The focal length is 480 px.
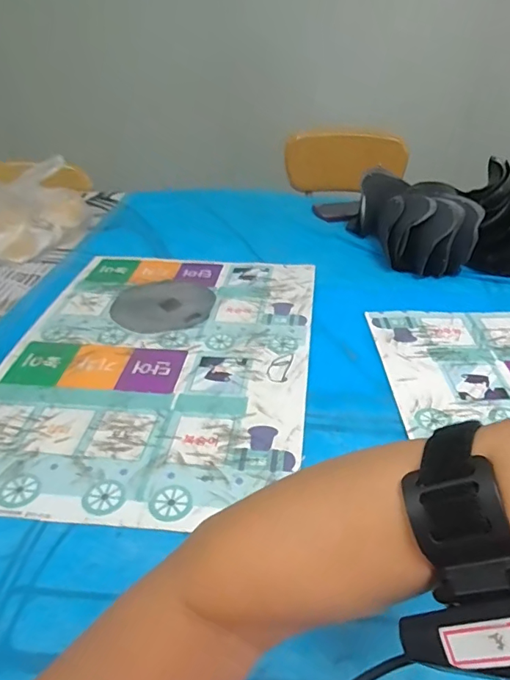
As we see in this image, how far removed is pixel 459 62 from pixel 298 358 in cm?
218.2

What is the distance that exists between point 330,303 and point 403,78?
6.507 feet

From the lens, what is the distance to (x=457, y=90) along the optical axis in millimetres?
2268

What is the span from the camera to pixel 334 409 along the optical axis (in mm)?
541

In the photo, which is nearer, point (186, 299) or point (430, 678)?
point (430, 678)

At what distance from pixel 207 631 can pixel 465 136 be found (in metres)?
2.59

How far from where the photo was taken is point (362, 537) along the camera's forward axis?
0.19 m

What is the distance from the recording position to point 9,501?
1.516 feet

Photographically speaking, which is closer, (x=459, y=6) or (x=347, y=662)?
(x=347, y=662)

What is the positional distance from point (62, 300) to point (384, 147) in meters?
1.18

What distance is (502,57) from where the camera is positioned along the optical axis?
84.96 inches

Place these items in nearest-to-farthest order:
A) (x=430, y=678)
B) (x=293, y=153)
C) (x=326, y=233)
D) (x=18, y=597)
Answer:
(x=430, y=678) < (x=18, y=597) < (x=326, y=233) < (x=293, y=153)

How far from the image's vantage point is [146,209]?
1130mm

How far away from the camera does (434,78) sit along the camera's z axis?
2.27 metres

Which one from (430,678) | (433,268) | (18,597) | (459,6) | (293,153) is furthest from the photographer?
(459,6)

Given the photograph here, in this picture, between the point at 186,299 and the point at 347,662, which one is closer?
the point at 347,662

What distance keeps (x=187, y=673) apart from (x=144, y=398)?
15.44 inches

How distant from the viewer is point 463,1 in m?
2.10

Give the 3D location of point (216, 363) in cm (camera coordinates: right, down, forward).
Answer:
(-4.9, 3.4, 62.4)

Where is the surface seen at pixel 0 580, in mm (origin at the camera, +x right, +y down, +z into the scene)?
(-211, 201, 393)

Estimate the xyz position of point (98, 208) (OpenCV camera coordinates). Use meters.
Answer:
(-0.341, -0.280, 1.114)

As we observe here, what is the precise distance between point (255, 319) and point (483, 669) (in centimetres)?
56.5

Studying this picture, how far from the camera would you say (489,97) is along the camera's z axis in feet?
7.38
